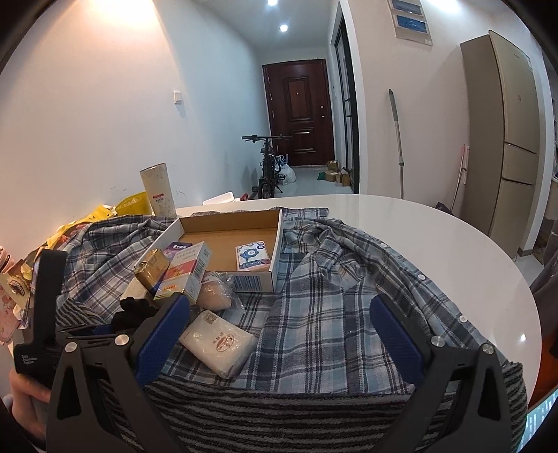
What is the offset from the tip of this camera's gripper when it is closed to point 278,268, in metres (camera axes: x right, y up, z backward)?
(-0.001, -0.018, -0.190)

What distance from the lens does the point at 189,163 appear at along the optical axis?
1.407 meters

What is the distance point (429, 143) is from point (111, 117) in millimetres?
1998

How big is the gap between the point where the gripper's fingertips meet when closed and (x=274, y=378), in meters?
0.113

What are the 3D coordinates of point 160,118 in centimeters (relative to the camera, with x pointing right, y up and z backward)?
(-71.8, 69.4, -102.6)

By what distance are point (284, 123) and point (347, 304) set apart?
4128 mm

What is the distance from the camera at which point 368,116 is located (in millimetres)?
1233

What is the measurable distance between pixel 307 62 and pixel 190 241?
419.3 cm

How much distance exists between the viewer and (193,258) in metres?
0.247

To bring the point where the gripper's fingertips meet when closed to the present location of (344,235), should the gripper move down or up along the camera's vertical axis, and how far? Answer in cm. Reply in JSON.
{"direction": "up", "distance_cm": 3.1}

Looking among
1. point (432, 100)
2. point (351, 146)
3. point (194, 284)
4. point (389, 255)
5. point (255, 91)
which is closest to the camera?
point (194, 284)

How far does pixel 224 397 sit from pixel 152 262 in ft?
0.587

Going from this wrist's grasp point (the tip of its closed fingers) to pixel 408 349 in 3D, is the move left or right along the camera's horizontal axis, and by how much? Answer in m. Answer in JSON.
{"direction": "right", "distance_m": 0.049}

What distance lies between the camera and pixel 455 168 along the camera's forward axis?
1.234m

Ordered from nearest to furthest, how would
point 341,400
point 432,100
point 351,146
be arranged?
point 341,400 < point 432,100 < point 351,146

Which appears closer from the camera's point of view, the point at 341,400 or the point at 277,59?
the point at 341,400

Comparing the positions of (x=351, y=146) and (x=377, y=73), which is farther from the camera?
(x=351, y=146)

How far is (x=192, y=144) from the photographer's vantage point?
1.420 m

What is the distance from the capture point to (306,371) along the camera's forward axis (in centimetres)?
17.1

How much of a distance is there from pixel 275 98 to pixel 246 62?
3.868 ft

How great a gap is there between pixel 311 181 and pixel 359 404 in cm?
329.6

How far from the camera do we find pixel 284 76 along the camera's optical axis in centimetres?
326.0

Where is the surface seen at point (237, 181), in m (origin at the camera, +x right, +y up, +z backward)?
(-0.453, 0.568, -2.301)

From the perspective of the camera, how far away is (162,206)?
1.796 feet

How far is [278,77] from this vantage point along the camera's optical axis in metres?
3.283

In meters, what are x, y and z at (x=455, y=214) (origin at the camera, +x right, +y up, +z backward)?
(1.541, 0.161, -1.381)

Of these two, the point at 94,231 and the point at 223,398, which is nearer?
the point at 223,398
